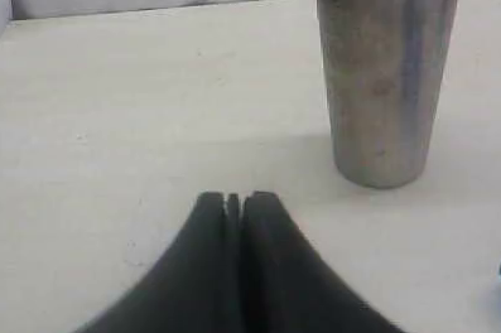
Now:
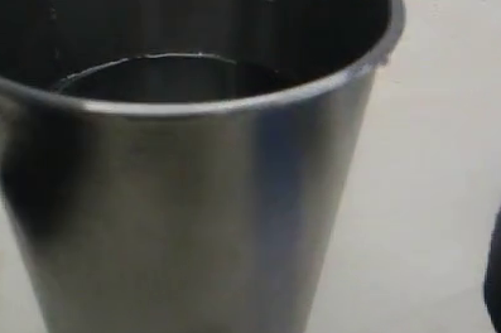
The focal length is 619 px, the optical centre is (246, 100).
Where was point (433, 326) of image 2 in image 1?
out of view
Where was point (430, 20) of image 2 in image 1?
out of view
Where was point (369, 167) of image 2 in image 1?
out of view
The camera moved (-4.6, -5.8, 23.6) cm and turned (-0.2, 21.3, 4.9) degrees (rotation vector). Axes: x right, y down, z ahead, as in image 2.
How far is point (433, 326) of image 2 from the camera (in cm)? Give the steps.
In image 1: out of view, so can't triangulate
Depth by eye ≈ 22.6 cm
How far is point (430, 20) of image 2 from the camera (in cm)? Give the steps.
In image 1: out of view, so can't triangulate
Depth by eye ≈ 43.4 cm
